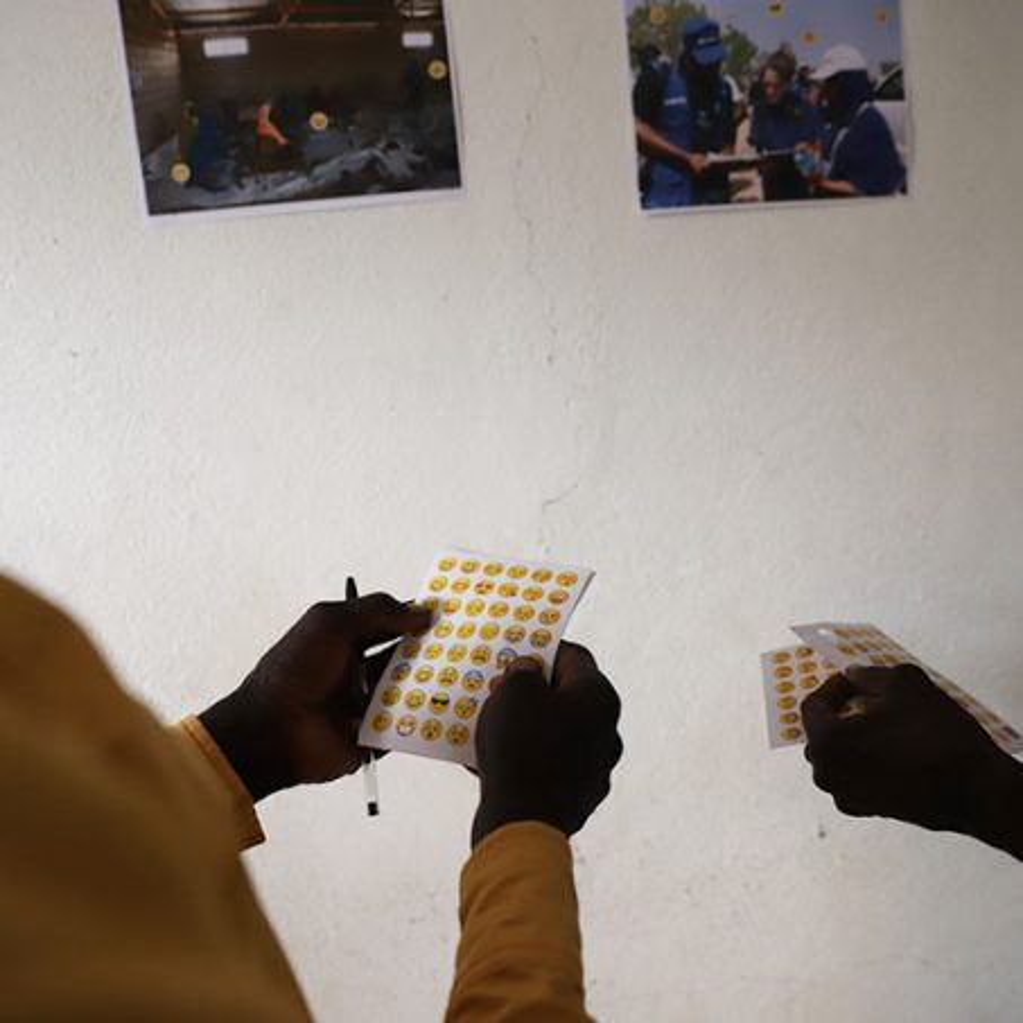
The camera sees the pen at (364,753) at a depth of 85.5 cm.
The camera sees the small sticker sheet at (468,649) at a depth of 83.8 cm.
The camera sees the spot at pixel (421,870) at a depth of 104.2 cm.
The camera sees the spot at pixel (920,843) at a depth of 109.0 cm.
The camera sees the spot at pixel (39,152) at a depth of 94.2 cm.
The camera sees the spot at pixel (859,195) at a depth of 102.0 cm.
